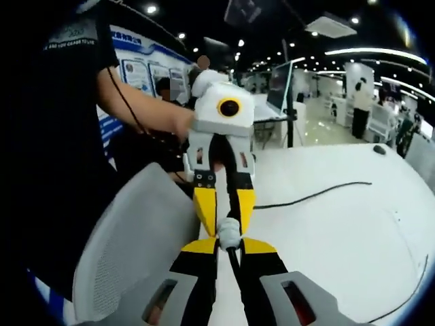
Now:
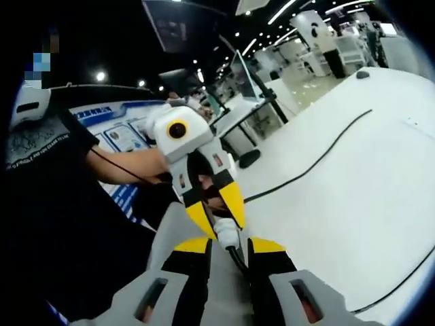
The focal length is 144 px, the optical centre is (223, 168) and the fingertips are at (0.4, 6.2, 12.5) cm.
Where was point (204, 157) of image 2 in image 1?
[231, 148]
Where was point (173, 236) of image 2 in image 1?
[140, 195]
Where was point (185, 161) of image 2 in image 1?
[209, 138]
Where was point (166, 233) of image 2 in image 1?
[133, 189]
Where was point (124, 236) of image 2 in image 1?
[94, 173]
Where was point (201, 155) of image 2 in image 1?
[228, 144]
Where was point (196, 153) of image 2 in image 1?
[222, 138]
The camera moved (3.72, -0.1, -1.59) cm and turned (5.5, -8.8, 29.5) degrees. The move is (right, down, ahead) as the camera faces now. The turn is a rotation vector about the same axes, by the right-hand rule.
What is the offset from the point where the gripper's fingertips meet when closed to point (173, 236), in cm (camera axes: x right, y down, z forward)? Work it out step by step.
Same point in image 1: (140, 195)
Lens distortion: too large to triangulate
Depth ≈ 29.7 cm
Right of the camera ≈ -11.7 cm
Down from the camera ≈ 15.8 cm
From the fingertips = (right, down, depth) - fingertips = (-11.7, 15.8, 29.7) - (0.4, 6.2, 12.5) = (-12.1, 9.6, 17.2) cm
Between the fingers? no
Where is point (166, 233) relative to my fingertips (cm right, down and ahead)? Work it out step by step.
Same point in image 1: (133, 189)
Lens distortion: too large to triangulate
Depth ≈ 29.0 cm
Right of the camera ≈ -13.3 cm
Down from the camera ≈ 15.1 cm
From the fingertips = (right, down, depth) - fingertips = (-13.3, 15.1, 29.0) - (0.4, 6.2, 12.5) = (-13.7, 8.9, 16.5) cm
Between the fingers? no
